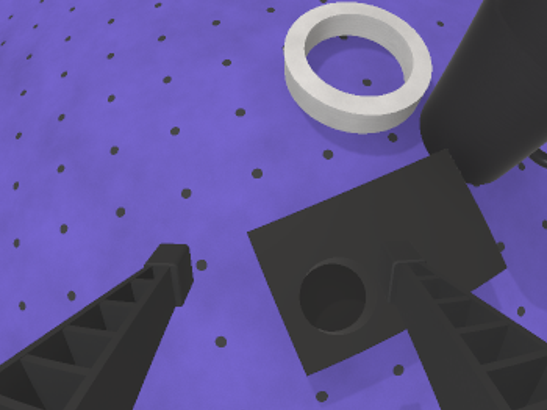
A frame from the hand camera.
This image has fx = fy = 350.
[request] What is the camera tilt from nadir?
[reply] roughly 17 deg
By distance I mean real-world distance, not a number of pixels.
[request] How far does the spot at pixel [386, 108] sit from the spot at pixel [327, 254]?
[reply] roughly 98 mm
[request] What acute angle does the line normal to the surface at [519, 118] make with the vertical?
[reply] roughly 90 deg
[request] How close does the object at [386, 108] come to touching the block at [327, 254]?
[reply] roughly 35 mm
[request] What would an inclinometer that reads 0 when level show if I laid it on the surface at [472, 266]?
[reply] roughly 0 deg
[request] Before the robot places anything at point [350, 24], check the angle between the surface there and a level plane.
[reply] roughly 90 deg
